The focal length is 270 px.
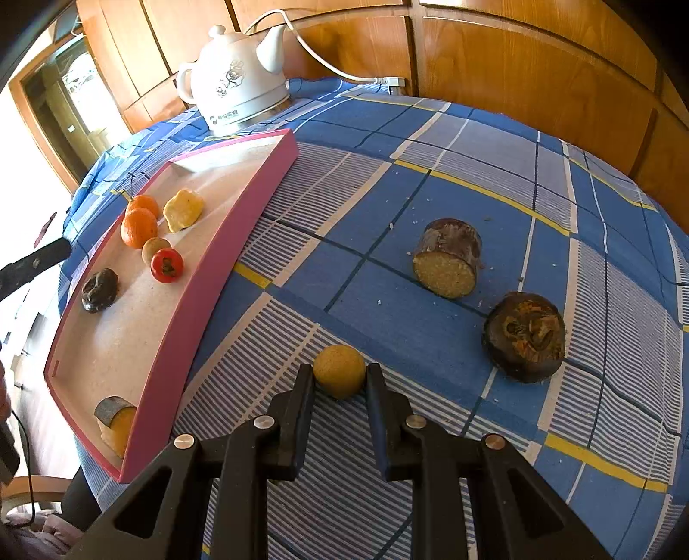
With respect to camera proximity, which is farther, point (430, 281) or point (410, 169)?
point (410, 169)

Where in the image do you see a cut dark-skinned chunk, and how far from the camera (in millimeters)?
[448,263], 121 millimeters

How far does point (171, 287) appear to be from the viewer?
171 millimetres

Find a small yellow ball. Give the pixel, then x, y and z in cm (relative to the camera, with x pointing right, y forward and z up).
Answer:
(339, 377), at (0.0, 11.1, -3.3)

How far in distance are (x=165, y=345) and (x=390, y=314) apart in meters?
0.121

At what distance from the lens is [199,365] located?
0.138 m

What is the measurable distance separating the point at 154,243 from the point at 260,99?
29.0 centimetres

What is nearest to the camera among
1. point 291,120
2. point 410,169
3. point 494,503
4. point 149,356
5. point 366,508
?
point 494,503

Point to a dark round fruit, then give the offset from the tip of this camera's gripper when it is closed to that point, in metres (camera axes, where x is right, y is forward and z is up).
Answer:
(524, 336), offset (0.085, -0.029, 0.020)

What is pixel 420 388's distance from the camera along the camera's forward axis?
119 mm

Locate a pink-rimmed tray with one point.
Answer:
(241, 224)

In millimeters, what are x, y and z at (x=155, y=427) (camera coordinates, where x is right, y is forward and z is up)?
(-98, 104, -68)

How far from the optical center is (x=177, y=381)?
12.3cm

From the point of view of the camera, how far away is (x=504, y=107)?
0.257 metres

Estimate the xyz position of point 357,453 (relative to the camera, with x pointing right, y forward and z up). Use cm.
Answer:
(0.8, 10.6, -7.0)

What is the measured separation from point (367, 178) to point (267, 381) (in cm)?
17.4

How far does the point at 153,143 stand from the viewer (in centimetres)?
49.5

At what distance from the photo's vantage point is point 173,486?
0.047 meters

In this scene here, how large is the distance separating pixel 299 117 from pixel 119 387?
36.7cm

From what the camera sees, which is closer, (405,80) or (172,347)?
(172,347)

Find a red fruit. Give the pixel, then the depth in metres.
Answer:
[167,265], 0.156 metres

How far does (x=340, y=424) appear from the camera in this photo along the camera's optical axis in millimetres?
115

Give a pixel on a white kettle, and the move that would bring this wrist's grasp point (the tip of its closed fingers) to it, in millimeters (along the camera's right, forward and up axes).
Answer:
(239, 82), offset (-143, 132, 348)
